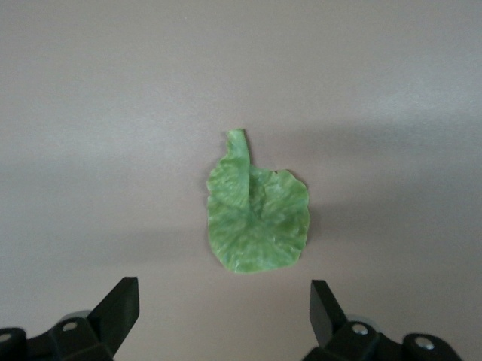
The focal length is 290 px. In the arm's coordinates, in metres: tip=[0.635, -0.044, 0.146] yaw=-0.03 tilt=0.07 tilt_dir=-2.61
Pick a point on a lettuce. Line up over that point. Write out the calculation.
Lettuce: at (257, 217)
Spot straight below the gripper: (241, 227)
Error right in the picture ≈ 0.018 m
Error up in the picture ≈ 0.010 m
Picture right, in the arm's axes = (cos(yaw), sin(yaw)) = (cos(-0.03), sin(-0.03)) = (1.000, -0.030)
Picture up, in the arm's axes = (-sin(yaw), cos(yaw)) = (0.030, 1.000)
Move = error right × picture right + error up × picture up = 0.018 × (1.000, -0.030) + 0.010 × (0.030, 1.000) = (0.018, 0.009) m
New position = tip + move = (0.635, -0.044) + (0.018, 0.009) = (0.653, -0.035) m
Distance to move = √(0.018² + 0.009²) = 0.02012 m
Lined up already (within 0.02 m)? 0.02012 ≥ 0.02, so no
